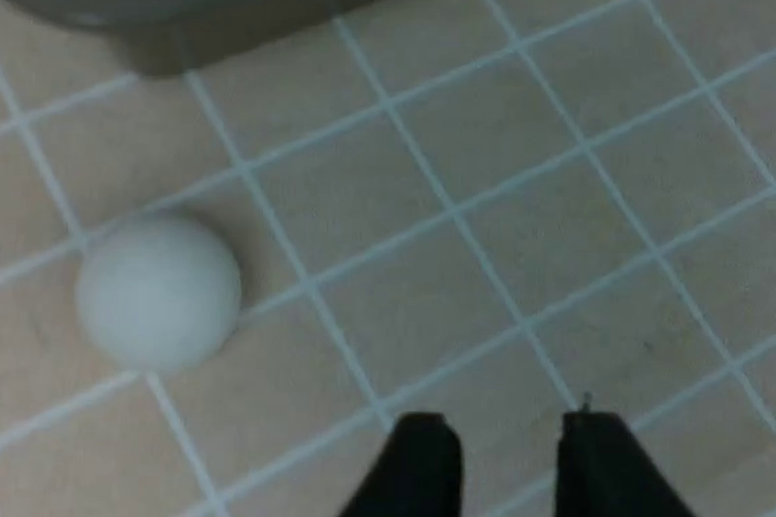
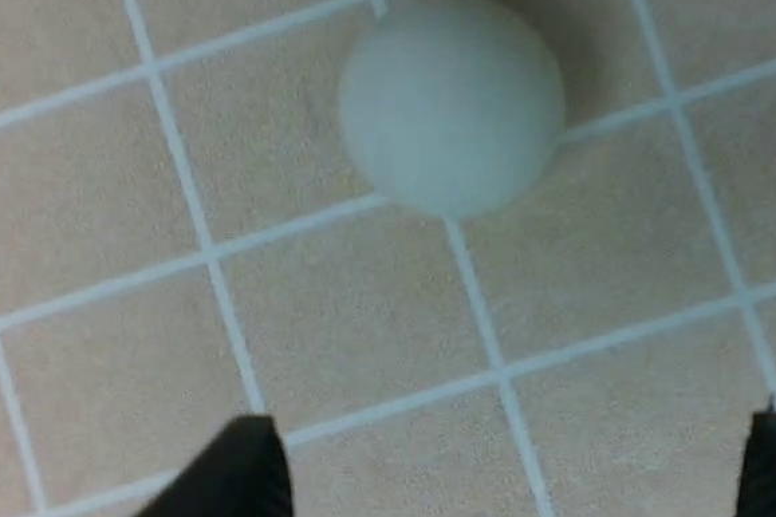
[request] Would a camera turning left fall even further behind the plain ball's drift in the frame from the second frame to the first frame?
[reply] no
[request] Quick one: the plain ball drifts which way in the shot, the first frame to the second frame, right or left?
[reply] right
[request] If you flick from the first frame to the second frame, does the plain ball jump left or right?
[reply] right
